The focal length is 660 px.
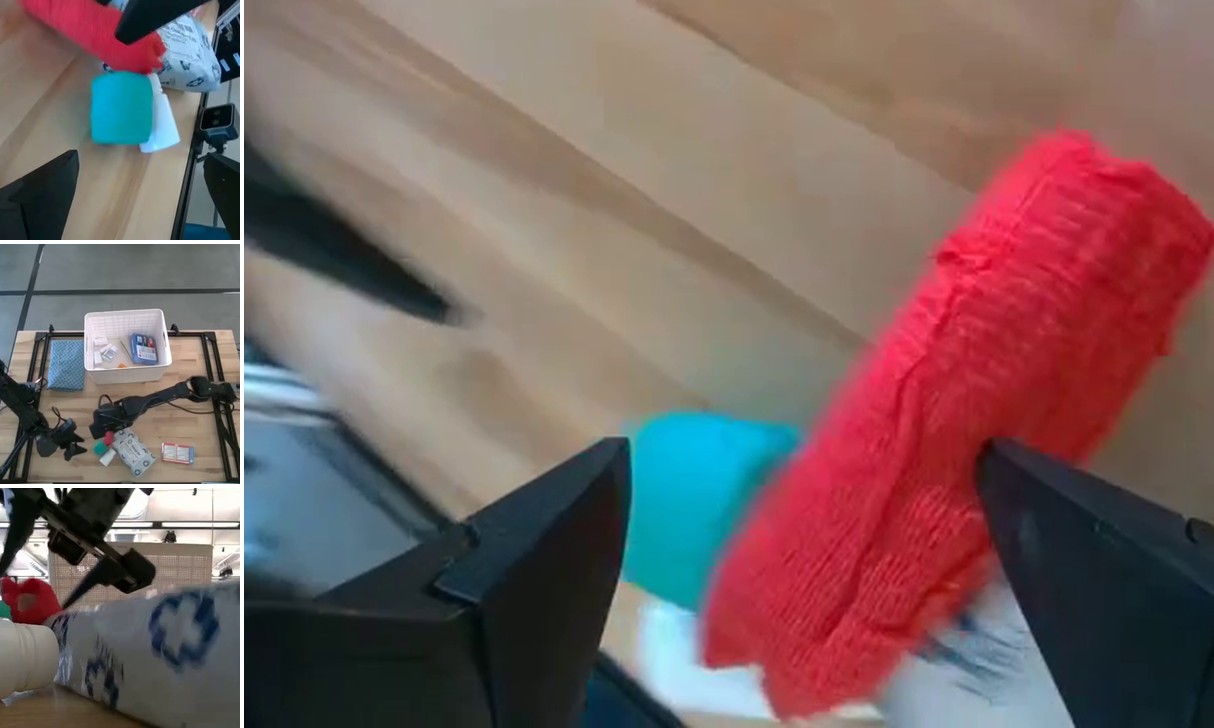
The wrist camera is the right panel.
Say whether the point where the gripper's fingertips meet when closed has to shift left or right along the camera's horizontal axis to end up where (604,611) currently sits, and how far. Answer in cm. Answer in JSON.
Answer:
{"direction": "left", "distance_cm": 3.4}

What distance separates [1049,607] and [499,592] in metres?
0.069

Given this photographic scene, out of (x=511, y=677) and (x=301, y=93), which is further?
(x=301, y=93)

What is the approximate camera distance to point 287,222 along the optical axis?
0.463ft

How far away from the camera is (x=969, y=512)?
0.114 metres

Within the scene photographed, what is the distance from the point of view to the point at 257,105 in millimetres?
301

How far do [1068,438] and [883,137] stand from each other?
0.080m

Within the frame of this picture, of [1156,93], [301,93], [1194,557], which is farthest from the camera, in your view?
[301,93]

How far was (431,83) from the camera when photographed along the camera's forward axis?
0.767ft

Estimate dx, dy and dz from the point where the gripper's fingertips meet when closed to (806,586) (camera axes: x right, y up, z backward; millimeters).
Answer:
(-2, -24, -16)

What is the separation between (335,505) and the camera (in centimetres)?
40.2

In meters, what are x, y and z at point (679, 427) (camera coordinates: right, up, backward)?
(-0.012, -0.016, -0.166)

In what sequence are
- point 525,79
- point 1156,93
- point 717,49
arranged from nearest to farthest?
point 1156,93 < point 717,49 < point 525,79

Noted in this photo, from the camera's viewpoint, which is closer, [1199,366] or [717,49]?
[1199,366]

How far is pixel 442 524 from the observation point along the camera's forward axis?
13.29 inches

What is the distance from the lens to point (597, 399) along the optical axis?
0.787 feet

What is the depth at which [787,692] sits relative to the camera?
12.9 cm

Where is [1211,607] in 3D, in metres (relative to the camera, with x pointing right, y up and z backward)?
(0.045, -0.023, -0.058)

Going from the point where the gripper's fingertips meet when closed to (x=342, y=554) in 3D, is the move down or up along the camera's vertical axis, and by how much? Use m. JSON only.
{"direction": "down", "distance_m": 0.101}

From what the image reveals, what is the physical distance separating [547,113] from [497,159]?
0.101 feet

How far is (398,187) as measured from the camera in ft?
0.866

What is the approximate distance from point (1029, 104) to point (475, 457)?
0.260 meters

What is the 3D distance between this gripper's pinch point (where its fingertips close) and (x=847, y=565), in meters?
0.023

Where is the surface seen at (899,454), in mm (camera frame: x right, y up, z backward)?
(30, -16, -114)

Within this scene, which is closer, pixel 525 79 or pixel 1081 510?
pixel 1081 510

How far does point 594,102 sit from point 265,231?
0.308 ft

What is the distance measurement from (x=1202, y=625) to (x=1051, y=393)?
0.057 meters
